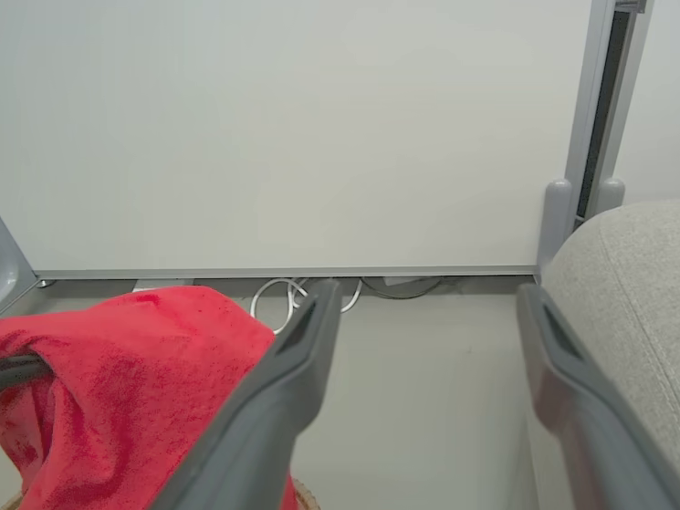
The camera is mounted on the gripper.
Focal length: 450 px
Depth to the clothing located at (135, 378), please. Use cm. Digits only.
25.2
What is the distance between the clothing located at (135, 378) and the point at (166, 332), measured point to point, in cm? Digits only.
3.2
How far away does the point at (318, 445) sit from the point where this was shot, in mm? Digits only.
613
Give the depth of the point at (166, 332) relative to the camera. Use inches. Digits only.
10.9
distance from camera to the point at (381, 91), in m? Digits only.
0.632
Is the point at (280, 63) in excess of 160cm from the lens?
no
